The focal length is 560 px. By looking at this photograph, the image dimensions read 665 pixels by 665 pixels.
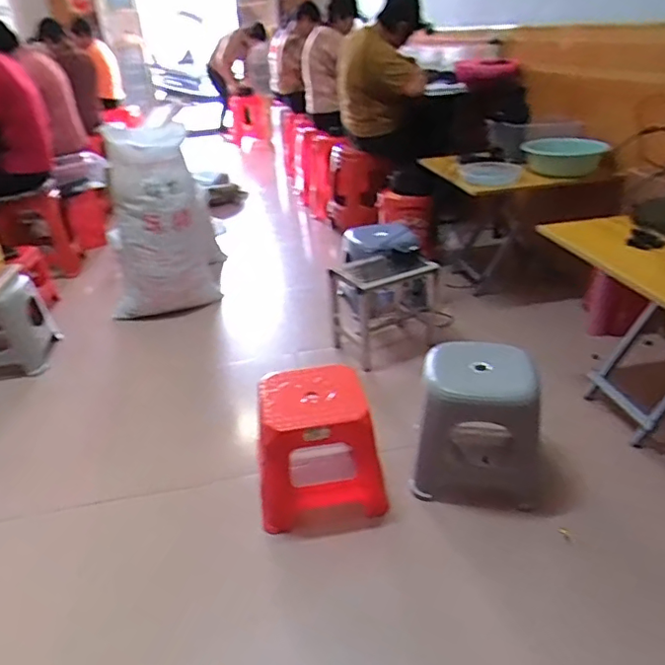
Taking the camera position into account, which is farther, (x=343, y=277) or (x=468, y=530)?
(x=343, y=277)

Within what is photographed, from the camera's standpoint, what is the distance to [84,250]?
2497mm

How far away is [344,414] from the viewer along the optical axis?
3.966ft

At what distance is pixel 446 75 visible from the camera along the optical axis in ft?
7.033

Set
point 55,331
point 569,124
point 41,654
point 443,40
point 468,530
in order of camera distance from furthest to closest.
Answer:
1. point 443,40
2. point 55,331
3. point 569,124
4. point 468,530
5. point 41,654

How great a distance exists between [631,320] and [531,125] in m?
0.700

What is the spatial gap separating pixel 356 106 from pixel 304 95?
0.698 m

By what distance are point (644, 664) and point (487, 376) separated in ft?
1.885

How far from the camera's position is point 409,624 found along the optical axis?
40.35 inches

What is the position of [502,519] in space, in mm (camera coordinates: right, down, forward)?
(371, 407, 1229)

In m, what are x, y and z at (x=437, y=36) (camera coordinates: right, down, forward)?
(0.401, -1.128, 2.155)

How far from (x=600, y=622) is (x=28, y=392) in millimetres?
1833

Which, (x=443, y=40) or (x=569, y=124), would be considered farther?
(x=443, y=40)

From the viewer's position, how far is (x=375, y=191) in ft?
8.045

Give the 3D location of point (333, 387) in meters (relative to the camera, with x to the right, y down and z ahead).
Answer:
(0.003, 0.125, 1.290)

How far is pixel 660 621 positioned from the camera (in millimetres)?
960

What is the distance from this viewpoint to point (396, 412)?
1.771m

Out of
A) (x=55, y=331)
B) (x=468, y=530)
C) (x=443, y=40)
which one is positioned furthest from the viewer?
(x=443, y=40)

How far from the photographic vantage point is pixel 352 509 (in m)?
1.251

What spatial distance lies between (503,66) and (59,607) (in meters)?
2.061

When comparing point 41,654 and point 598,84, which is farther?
point 598,84

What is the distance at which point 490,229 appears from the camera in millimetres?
2252

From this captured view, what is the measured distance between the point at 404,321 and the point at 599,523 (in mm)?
866
